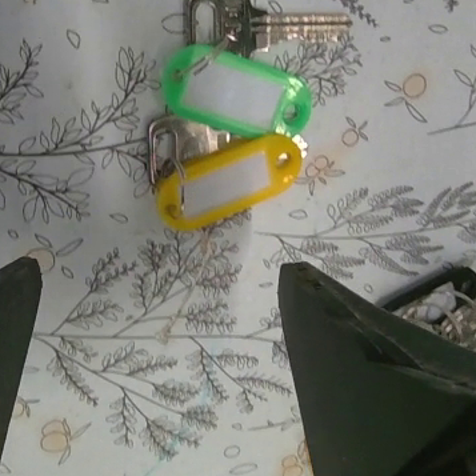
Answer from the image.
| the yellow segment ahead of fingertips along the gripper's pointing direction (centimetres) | 3.7 |
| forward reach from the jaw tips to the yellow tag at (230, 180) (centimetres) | 2.8 |
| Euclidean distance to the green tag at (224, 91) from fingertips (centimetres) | 5.7 |
